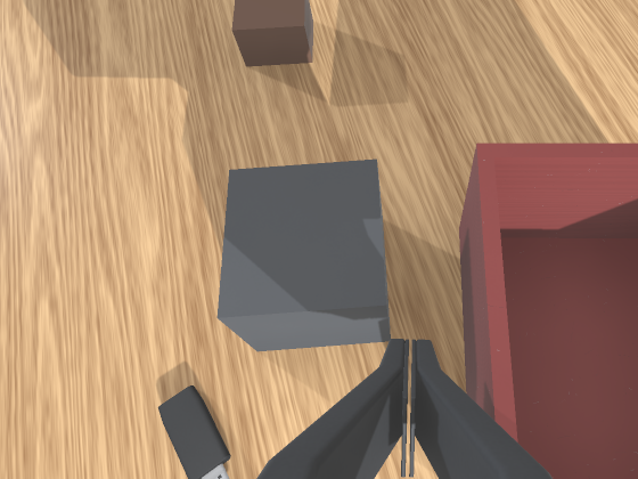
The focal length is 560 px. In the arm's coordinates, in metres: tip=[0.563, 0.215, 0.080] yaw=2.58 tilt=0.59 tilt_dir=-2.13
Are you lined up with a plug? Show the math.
Plug: at (195, 436)
Where the gripper would land: (409, 397)
Gap right in the picture ~ -0.077 m
Gap up in the picture ~ -0.017 m
Picture right, in the arm's axes = (cos(yaw), sin(yaw)) = (cos(2.58), sin(2.58)) = (-0.846, 0.533)
Picture up, in the arm's axes = (-sin(yaw), cos(yaw)) = (-0.533, -0.846)
Move = gap right * picture right + gap up * picture up = -0.077 * (-0.846, 0.533) + (-0.017) * (-0.533, -0.846) = (0.074, -0.027) m
New position = tip + move = (0.563, 0.215) + (0.074, -0.027) = (0.637, 0.188) m
Length of the move = sqrt(0.074**2 + (-0.027)**2) = 0.079 m
Lined up (within 0.02 m)? 0.079 >= 0.02, so no
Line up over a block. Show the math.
Block: at (304, 257)
Where the gripper would land: (409, 397)
Gap right in the picture ~ -0.035 m
Gap up in the picture ~ 0.036 m
Picture right, in the arm's axes = (cos(yaw), sin(yaw)) = (cos(2.58), sin(2.58)) = (-0.846, 0.533)
Picture up, in the arm's axes = (-sin(yaw), cos(yaw)) = (-0.533, -0.846)
Move = gap right * picture right + gap up * picture up = -0.035 * (-0.846, 0.533) + 0.036 * (-0.533, -0.846) = (0.010, -0.049) m
New position = tip + move = (0.563, 0.215) + (0.010, -0.049) = (0.573, 0.166) m
Length of the move = sqrt(0.010**2 + (-0.049)**2) = 0.050 m
Already lined up (within 0.02 m)? 0.050 >= 0.02, so no
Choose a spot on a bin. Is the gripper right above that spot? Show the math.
Bin: at (635, 309)
Where the gripper would land: (409, 397)
Gap right in the picture ~ 0.089 m
Gap up in the picture ~ 0.036 m
Picture right, in the arm's axes = (cos(yaw), sin(yaw)) = (cos(2.58), sin(2.58)) = (-0.846, 0.533)
Picture up, in the arm's axes = (-sin(yaw), cos(yaw)) = (-0.533, -0.846)
Move = gap right * picture right + gap up * picture up = 0.089 * (-0.846, 0.533) + 0.036 * (-0.533, -0.846) = (-0.094, 0.017) m
New position = tip + move = (0.563, 0.215) + (-0.094, 0.017) = (0.469, 0.232) m
Length of the move = sqrt((-0.094)**2 + 0.017**2) = 0.096 m
Lined up (within 0.02 m)? 0.096 >= 0.02, so no
